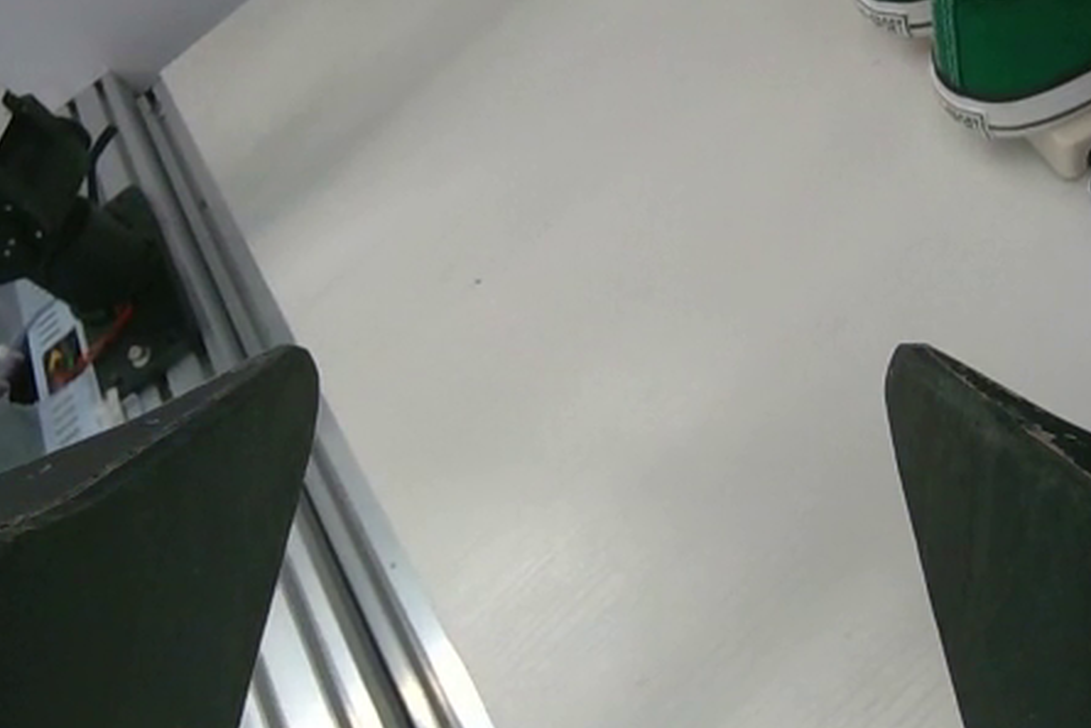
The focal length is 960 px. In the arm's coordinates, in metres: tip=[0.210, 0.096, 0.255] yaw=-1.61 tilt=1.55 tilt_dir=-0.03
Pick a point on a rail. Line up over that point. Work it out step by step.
Rail: pixel (307, 626)
Where the gripper would land: (874, 716)
Error right in the image ≈ -0.253 m
Error up in the image ≈ 0.060 m
Image right, in the arm's axes = (cos(yaw), sin(yaw)) = (cos(-1.61), sin(-1.61)) = (-0.039, -0.999)
Image up, in the arm's axes = (-sin(yaw), cos(yaw)) = (0.999, -0.039)
Move = error right · image right + error up · image up = -0.253 · (-0.039, -0.999) + 0.060 · (0.999, -0.039) = (0.070, 0.250) m
Goal = tip + move = (0.210, 0.096) + (0.070, 0.250) = (0.280, 0.346) m
Length of the move = √(0.070² + 0.250²) = 0.260 m
Lined up before moving (within 0.02 m)? 0.260 ≥ 0.02, so no
